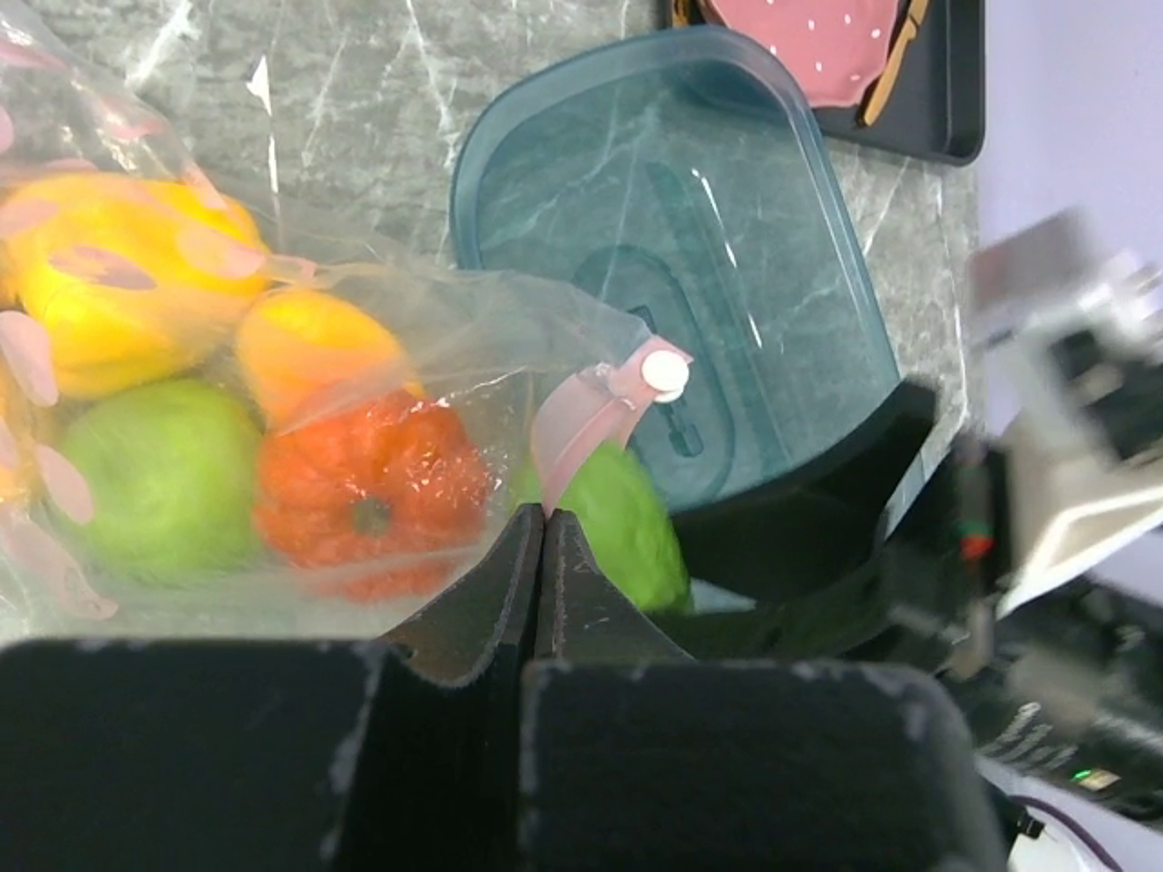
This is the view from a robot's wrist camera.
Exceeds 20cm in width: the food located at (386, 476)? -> No
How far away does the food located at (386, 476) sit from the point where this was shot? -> Roughly 25cm
